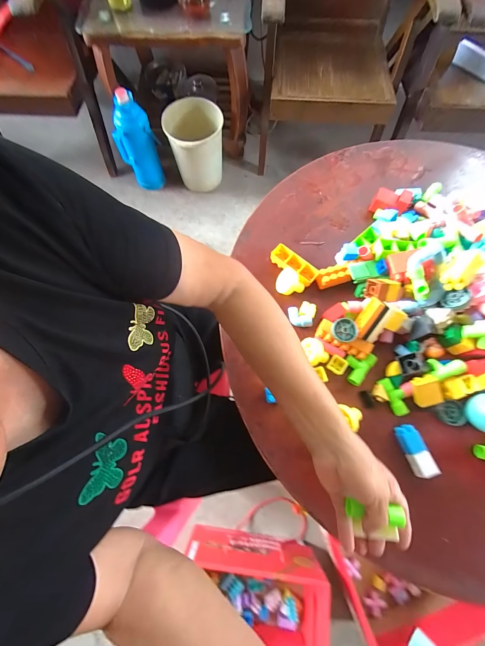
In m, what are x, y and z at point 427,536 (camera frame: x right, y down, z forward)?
(0.266, 0.307, 0.391)

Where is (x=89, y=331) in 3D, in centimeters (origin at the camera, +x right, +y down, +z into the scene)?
(-12.3, 0.7, 21.9)

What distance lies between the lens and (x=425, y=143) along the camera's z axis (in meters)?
0.622

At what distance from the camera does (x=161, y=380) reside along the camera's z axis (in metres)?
0.338

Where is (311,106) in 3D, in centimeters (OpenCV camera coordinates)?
(26.0, -82.2, 103.0)

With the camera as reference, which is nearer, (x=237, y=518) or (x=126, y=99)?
(x=237, y=518)

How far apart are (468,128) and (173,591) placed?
1.598 m

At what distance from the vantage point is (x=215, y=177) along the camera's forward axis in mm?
1337

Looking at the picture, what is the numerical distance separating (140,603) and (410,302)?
526mm

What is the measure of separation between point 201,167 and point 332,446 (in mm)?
1344

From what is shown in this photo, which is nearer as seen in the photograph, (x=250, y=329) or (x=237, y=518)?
(x=250, y=329)

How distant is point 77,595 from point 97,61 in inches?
64.08

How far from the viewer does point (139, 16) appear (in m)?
1.081

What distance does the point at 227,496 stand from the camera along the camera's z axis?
2.920 ft

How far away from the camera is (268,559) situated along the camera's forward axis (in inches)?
28.37

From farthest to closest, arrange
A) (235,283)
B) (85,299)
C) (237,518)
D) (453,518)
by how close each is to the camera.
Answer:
1. (237,518)
2. (453,518)
3. (235,283)
4. (85,299)

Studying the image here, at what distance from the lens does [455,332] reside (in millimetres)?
439

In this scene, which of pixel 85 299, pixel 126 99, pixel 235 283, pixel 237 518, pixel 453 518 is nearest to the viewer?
pixel 85 299

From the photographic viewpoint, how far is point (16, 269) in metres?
0.170

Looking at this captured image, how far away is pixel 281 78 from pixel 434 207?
33.74 inches

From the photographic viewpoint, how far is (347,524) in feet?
0.974

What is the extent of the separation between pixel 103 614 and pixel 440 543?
17.20 inches

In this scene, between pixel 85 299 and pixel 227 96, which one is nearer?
pixel 85 299
